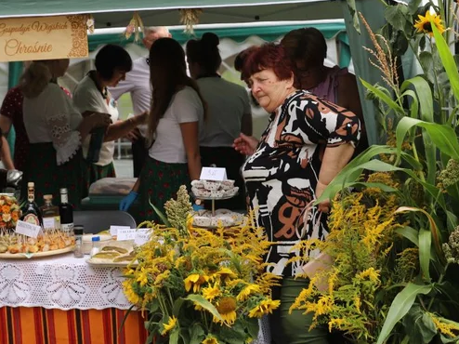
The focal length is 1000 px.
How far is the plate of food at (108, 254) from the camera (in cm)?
409.0
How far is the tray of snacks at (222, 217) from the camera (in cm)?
399.8
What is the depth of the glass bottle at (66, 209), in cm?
453.5
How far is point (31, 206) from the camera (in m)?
4.39
